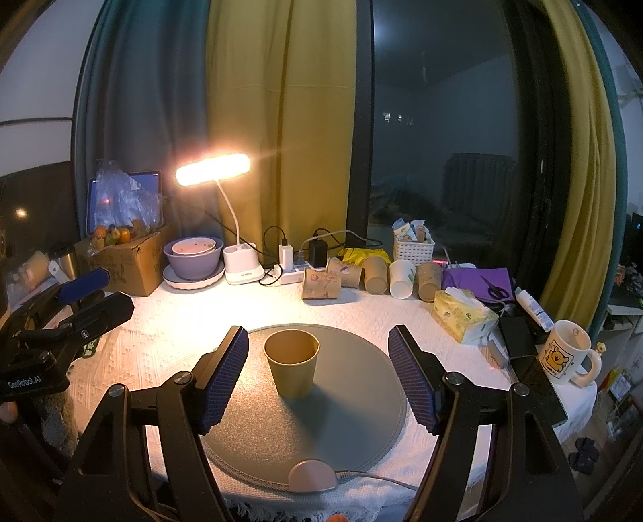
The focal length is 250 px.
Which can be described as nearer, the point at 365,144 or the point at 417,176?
the point at 365,144

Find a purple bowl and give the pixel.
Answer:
(193,261)

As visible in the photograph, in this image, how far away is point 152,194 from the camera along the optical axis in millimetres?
565

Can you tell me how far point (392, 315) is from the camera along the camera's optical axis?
0.499 m

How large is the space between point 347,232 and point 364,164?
0.204m

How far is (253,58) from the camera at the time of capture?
1.387 ft

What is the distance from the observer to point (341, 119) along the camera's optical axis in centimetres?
52.2

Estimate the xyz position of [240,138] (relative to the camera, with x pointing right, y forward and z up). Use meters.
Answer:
(-0.183, 0.515, 0.297)

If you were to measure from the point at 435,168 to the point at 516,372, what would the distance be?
65.0 cm

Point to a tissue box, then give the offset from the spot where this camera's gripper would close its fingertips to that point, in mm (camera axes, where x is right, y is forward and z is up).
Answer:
(462, 315), offset (267, 265, -60)

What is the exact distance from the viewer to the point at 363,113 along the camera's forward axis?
0.594 metres

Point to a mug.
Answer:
(566, 353)

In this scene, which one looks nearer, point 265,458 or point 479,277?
point 265,458

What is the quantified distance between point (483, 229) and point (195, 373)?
1.078m

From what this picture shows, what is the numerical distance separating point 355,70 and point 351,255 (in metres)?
0.483

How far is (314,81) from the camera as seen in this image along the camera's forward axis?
471 mm

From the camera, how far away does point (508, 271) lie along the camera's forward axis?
53.8 centimetres

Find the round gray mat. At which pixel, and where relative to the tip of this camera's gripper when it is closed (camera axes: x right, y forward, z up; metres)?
(345, 417), offset (0.035, 0.143, -0.162)

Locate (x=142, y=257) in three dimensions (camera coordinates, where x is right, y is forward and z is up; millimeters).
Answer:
(-409, 475, 13)

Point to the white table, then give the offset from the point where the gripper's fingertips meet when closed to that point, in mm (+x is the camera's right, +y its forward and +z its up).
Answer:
(160,333), offset (-305, 269, -100)

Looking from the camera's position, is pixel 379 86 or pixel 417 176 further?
pixel 417 176

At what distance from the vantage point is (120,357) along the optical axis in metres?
0.314

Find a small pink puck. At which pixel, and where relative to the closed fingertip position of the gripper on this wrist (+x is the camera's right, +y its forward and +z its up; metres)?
(312, 475), offset (-0.006, 0.059, -0.186)
